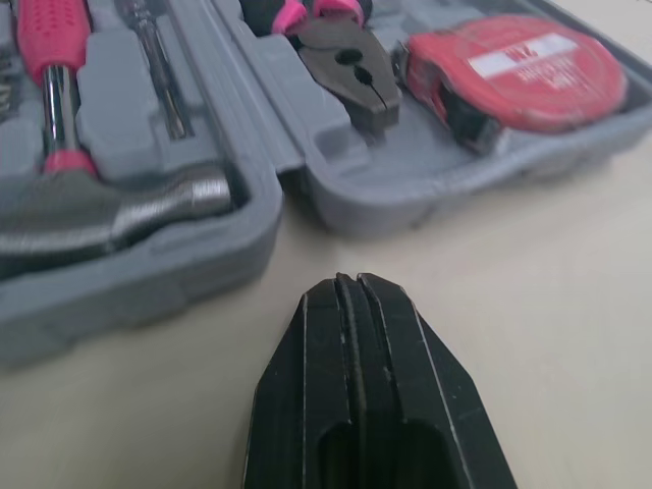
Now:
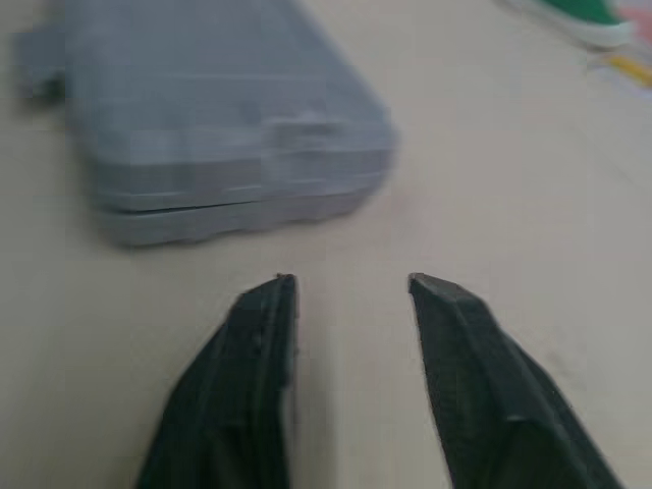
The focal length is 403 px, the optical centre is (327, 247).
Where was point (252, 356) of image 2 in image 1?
on the gripper
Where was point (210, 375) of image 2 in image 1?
on the gripper
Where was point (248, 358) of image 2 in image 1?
on the gripper
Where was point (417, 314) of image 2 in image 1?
on the gripper
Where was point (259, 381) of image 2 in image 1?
on the gripper
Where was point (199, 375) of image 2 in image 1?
on the gripper
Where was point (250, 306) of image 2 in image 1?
on the gripper
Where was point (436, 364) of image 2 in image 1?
on the gripper
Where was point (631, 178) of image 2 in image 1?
out of view
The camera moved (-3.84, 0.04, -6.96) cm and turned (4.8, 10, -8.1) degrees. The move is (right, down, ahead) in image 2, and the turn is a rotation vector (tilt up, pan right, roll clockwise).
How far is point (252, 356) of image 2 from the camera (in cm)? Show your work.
Match in image 1: it moves with the camera, so can't triangulate
Depth by eye: about 6.5 cm
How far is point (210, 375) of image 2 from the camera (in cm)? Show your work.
Match in image 1: it moves with the camera, so can't triangulate
Depth by eye: about 6.3 cm
